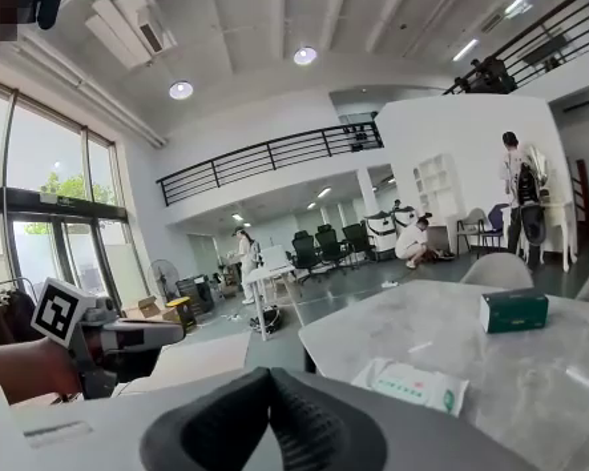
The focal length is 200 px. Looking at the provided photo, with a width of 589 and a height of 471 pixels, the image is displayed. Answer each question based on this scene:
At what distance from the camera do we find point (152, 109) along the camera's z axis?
435.3 centimetres

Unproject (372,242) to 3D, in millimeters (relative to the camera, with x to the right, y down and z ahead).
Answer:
(1911, 146, 4800)

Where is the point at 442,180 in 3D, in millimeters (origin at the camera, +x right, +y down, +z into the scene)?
(3084, -1230, 3793)

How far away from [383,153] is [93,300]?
250.88 inches

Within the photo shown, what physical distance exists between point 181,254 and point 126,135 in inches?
135.21

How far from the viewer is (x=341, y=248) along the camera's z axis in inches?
191.28

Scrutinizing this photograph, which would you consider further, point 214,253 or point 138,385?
point 214,253

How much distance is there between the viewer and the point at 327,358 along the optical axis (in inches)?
18.57

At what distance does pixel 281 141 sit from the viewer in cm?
521.8

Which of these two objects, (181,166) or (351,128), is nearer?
(181,166)

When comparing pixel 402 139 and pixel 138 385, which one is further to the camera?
pixel 402 139

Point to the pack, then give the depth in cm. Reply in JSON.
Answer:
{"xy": [412, 386], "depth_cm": 26.4}

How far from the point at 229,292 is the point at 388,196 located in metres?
5.577

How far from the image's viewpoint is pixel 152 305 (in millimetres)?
2910

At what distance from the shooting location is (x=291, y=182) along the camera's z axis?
16.773 ft

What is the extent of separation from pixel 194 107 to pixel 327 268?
5.777 metres

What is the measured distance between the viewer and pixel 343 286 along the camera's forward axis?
11.897ft

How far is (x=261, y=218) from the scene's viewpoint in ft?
20.957
